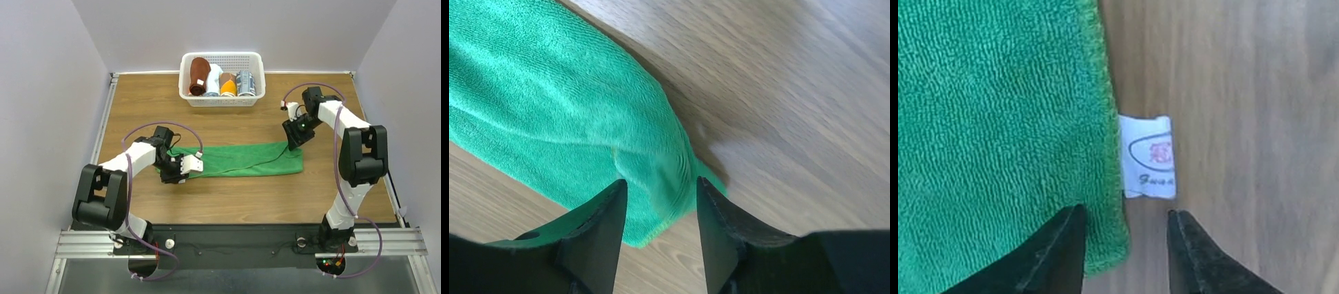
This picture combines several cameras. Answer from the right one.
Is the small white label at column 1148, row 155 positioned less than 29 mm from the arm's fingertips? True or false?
True

